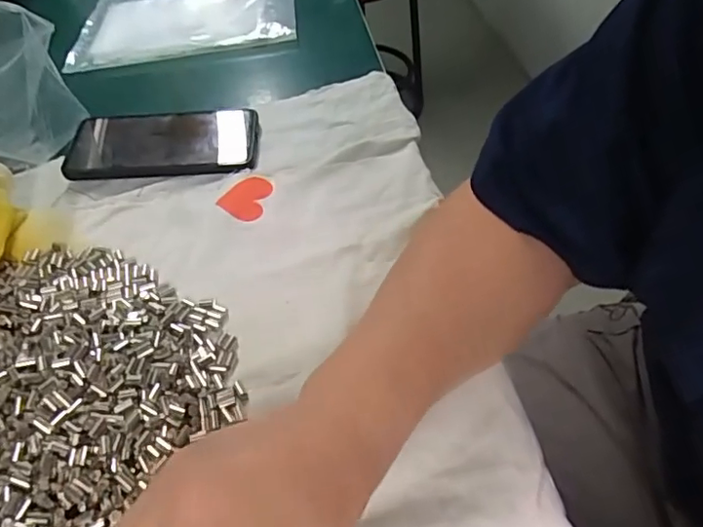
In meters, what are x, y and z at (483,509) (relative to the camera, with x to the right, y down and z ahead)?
(0.062, 0.118, 0.282)

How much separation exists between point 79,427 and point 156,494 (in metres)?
0.122

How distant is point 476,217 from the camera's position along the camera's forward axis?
32.0 cm

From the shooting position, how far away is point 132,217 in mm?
439

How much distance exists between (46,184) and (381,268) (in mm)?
310

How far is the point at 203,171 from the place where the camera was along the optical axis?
0.466m

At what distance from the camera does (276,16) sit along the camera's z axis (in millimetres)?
622

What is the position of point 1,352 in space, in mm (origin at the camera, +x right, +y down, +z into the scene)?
(-213, 54, 334)

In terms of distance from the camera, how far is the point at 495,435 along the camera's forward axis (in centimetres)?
30.9

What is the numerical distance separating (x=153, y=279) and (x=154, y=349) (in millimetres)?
67

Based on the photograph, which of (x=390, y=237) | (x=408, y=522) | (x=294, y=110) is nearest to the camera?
(x=408, y=522)

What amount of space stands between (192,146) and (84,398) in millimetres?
239

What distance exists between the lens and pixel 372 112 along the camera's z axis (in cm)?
50.6

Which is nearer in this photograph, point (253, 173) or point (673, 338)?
point (673, 338)

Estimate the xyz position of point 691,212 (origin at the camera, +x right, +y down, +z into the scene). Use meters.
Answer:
(0.142, -0.022, 0.245)

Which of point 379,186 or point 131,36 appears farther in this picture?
point 131,36

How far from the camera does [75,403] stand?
0.315m

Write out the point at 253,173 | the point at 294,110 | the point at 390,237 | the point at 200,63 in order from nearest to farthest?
the point at 390,237
the point at 253,173
the point at 294,110
the point at 200,63

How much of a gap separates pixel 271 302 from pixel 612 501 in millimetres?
333

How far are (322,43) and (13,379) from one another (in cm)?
44.9

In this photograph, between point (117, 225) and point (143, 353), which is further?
point (117, 225)

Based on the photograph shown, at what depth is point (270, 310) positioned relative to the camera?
37.4 cm

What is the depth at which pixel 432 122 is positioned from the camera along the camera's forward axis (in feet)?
5.644
